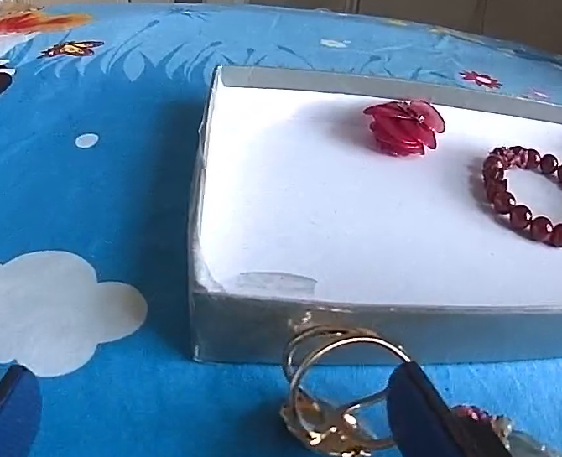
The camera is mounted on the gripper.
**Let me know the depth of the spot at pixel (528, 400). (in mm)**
162 mm

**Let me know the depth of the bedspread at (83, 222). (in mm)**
207 mm

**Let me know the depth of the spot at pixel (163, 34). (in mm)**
381 mm

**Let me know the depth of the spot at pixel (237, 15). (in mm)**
427 mm

